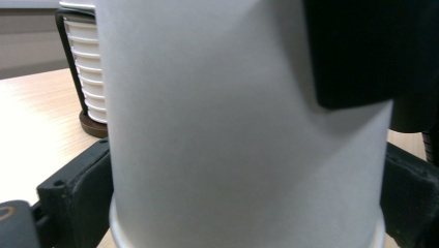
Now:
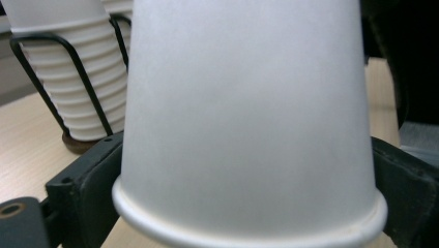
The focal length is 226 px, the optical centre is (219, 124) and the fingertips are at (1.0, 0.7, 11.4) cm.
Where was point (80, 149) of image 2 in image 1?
[93, 129]
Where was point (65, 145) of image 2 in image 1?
[81, 122]
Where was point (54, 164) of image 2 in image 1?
[65, 139]
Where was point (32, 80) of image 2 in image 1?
[66, 53]
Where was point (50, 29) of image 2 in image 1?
[91, 7]
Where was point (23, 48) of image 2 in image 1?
[65, 20]
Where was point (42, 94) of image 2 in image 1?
[72, 69]
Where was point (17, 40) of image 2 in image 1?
[61, 13]
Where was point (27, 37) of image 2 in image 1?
[72, 11]
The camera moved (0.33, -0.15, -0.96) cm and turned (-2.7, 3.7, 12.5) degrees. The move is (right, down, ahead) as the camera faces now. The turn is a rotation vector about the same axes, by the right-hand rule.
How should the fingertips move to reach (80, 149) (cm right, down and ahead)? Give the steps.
Match in image 1: (93, 129)
Lens distortion: small
With the camera's turn undone = (93, 129) rotated by (2.7, -3.7, -12.5) degrees = (77, 148)
Shift in x = 77 - 80 = -3 px, too small to triangulate
Estimated depth ~ 25.0 cm
Right of the camera ~ -15.6 cm
Down from the camera ~ 2.8 cm
From the fingertips = (right, down, depth) - fingertips = (-15.6, 2.8, 25.0) - (1.0, 0.7, 11.4) = (-16.6, 2.1, 13.6) cm
Between the fingers? no
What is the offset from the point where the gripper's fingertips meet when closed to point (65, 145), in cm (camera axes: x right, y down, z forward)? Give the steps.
Match in image 1: (81, 122)
Lens distortion: small
With the camera's turn undone = (81, 122) rotated by (2.7, -3.7, -12.5) degrees = (62, 144)
Shift in x = 62 - 65 = -3 px, too small to triangulate
Estimated depth ~ 26.1 cm
Right of the camera ~ -18.0 cm
Down from the camera ~ 2.5 cm
From the fingertips = (right, down, depth) - fingertips = (-18.0, 2.5, 26.1) - (1.0, 0.7, 11.4) = (-19.0, 1.8, 14.7) cm
Between the fingers? no
